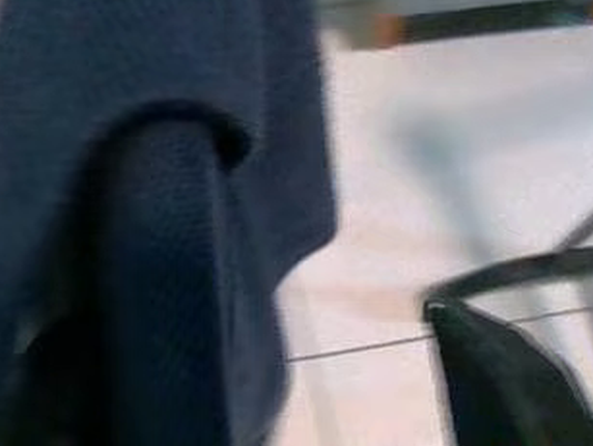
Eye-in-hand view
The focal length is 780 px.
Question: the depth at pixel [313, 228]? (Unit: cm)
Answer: Approximately 16 centimeters.

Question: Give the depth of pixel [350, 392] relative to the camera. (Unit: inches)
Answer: Approximately 38 inches.

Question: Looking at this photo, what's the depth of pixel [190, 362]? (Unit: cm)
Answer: Approximately 8 centimeters.

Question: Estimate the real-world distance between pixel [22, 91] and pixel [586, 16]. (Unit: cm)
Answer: Approximately 122 centimeters.

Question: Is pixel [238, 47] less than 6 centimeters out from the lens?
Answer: No.

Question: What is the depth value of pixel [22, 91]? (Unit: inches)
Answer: Approximately 4 inches.

